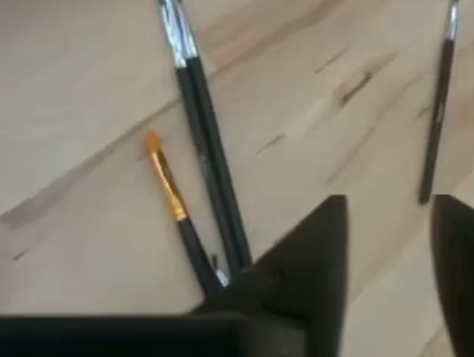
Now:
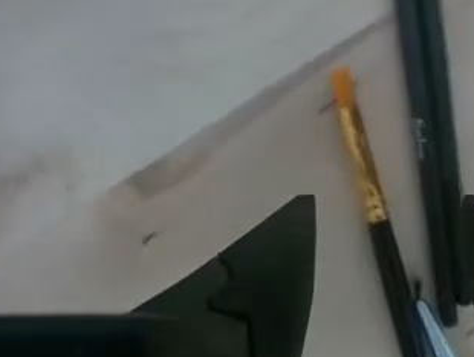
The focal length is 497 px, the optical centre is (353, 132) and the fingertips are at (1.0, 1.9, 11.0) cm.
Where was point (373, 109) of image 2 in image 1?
[173, 153]
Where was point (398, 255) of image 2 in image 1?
[198, 240]
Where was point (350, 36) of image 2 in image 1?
[153, 112]
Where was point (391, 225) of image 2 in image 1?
[191, 221]
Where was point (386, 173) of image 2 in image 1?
[185, 190]
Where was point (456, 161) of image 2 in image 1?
[229, 179]
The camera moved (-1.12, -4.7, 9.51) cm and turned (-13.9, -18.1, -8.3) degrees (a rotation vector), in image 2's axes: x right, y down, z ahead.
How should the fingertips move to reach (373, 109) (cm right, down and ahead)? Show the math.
Match in image 1: (173, 153)
Lens distortion: small
With the camera's turn undone = (173, 153) rotated by (13.9, 18.1, 8.3) degrees = (343, 19)
Parallax in y = 19 − 109 = -90 px
Pixels from centre = 19 − 132 = -113 px
Depth = (focal length × move down − pixels from centre × move ahead) / parallax = (497 × (-4.7) − (-113) × 9.51) / (-90) = (-2335.9 − (-1074.63)) / (-90) = -1261.27 / (-90) = 14.0 cm
Right of the camera = (x − centre x) × depth / focal length = (373 − 353) × 14.0 / 497 = 0.6 cm
Down from the camera = (y − centre y) × depth / focal length = (109 − 132) × 14.0 / 497 = -0.6 cm
From the fingertips = (right, down, depth) − fingertips = (0.6, -0.6, 14.0) − (1.0, 1.9, 11.0) = (-0.4, -2.5, 3.0) cm
If I closed now, would that point be between the fingertips? no
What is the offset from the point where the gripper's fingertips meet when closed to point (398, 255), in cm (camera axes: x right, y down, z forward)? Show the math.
Match in image 1: (198, 240)
Lens distortion: small
With the camera's turn undone = (198, 240) rotated by (13.9, 18.1, 8.3) degrees = (357, 104)
Parallax in y = 104 − 255 = -151 px
Pixels from centre = 104 − 132 = -28 px
Depth = (focal length × move down − pixels from centre × move ahead) / parallax = (497 × (-4.7) − (-28) × 9.51) / (-151) = (-2335.9 − (-266.28)) / (-151) = -2069.62 / (-151) = 13.7 cm
Right of the camera = (x − centre x) × depth / focal length = (398 − 353) × 13.7 / 497 = 1.2 cm
Down from the camera = (y − centre y) × depth / focal length = (255 − 132) × 13.7 / 497 = 3.4 cm
From the fingertips = (right, down, depth) − fingertips = (1.2, 3.4, 13.7) − (1.0, 1.9, 11.0) = (0.2, 1.5, 2.7) cm
If I closed now, would that point be between the fingertips? no
